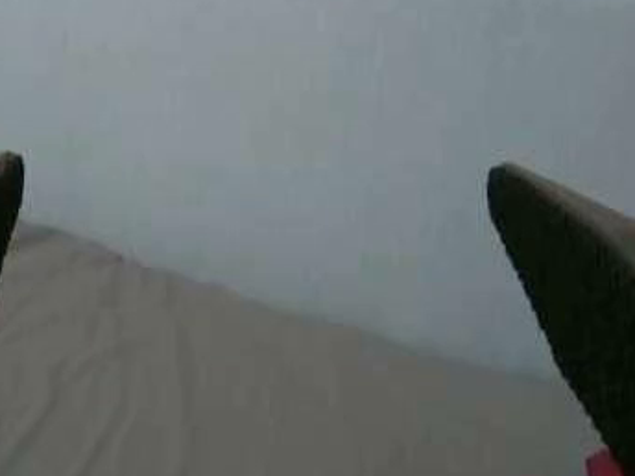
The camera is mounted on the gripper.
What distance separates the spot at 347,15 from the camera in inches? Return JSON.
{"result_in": 27.3}
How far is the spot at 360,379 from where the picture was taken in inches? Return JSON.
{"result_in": 24.3}
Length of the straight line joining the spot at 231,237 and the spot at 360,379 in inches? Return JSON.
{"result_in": 9.1}
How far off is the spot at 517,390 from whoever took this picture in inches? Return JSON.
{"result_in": 27.7}
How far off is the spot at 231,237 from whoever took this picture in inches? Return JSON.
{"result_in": 29.9}
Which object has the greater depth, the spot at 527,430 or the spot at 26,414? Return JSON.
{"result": "spot at 527,430"}
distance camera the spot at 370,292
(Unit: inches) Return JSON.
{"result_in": 30.0}
